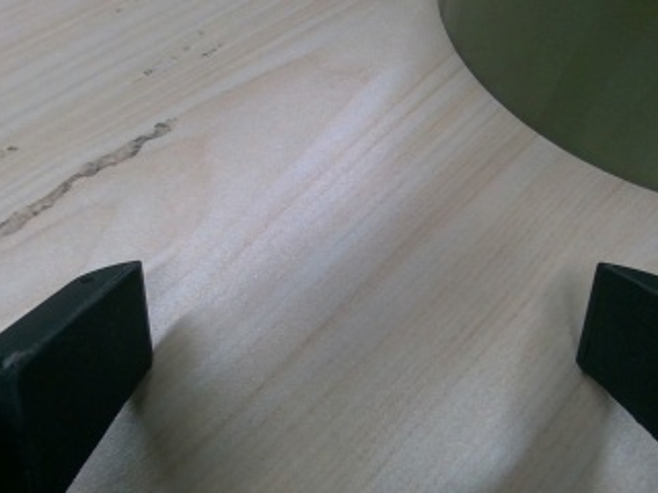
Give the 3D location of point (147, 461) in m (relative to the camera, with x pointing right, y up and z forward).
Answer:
(-0.036, -0.043, 0.088)

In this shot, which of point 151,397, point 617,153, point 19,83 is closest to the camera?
point 151,397

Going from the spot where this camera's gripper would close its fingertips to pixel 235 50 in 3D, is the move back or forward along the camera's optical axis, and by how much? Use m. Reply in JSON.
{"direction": "forward", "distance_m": 0.027}

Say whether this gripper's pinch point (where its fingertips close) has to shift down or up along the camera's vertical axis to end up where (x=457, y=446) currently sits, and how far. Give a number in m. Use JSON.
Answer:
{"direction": "down", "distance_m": 0.033}

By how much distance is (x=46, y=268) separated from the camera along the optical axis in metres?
0.11

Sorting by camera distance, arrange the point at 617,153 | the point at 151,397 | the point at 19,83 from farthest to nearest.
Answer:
the point at 19,83, the point at 617,153, the point at 151,397

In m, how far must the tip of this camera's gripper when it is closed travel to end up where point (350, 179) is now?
0.03

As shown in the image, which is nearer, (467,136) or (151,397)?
(151,397)

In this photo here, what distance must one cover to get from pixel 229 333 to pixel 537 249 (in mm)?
76

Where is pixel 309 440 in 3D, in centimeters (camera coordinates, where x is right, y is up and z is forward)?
(-0.4, -3.9, 8.9)

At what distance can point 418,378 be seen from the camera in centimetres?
9.5

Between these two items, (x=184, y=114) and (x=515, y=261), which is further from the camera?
(x=184, y=114)

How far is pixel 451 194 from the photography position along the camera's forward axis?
0.12 meters

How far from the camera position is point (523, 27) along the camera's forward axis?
0.10 meters

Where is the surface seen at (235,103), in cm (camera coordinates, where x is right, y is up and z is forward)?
(-2.7, 4.2, 13.0)

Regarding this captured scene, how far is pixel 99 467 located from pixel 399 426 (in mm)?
60

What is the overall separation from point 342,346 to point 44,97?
11.5 cm

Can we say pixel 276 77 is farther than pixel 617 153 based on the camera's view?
Yes

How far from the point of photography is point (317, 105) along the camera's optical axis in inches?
5.12

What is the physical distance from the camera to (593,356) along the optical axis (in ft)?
0.29

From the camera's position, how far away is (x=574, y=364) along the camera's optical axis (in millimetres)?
97

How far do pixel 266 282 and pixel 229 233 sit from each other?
0.02m

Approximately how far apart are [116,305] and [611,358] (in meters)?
0.09

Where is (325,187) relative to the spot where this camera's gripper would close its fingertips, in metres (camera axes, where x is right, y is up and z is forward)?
(-0.009, 0.023, 0.003)

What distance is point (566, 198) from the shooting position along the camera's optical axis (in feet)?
0.38

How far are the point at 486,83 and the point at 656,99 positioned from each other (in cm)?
5.1

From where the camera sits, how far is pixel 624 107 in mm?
95
